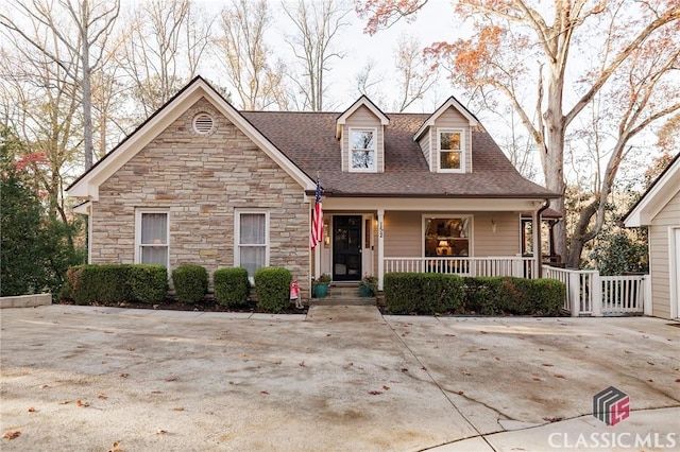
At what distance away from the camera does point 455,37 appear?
15727 mm

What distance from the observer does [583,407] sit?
3.87m

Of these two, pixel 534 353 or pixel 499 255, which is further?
pixel 499 255

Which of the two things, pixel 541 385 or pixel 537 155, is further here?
pixel 537 155

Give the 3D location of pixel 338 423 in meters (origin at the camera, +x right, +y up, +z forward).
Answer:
(-0.01, -1.78, 3.40)

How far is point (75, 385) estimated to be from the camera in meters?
4.21

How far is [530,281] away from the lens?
368 inches

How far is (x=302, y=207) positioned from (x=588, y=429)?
7840 millimetres

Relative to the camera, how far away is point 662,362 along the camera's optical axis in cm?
555

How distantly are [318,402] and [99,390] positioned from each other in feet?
7.80

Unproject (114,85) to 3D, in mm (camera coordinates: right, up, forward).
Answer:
(-12020, 7495, 20125)

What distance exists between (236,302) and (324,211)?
405cm

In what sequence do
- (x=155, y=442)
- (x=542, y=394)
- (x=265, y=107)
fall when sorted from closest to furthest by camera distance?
1. (x=155, y=442)
2. (x=542, y=394)
3. (x=265, y=107)

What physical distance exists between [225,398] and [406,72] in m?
23.0

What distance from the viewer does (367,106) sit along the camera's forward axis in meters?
12.2

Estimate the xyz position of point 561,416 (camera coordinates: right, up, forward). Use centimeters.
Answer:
(215, -185, 367)

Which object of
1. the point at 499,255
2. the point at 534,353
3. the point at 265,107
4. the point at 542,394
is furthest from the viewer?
the point at 265,107

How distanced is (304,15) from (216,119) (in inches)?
613

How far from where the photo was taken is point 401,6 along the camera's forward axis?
14.2 metres

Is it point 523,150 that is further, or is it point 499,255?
point 523,150

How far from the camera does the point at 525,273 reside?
38.6 ft

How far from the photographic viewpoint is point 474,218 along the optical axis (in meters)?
12.0

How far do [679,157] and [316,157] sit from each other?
9.39 meters
